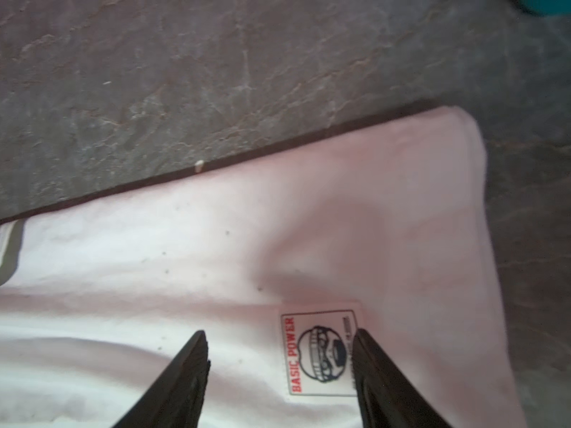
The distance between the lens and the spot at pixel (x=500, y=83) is 110 millimeters.
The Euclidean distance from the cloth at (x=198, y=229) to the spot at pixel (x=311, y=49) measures 113 millimeters.
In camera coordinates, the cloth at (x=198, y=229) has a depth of 135 millimeters.
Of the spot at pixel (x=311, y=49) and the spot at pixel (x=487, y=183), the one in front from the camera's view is the spot at pixel (x=487, y=183).
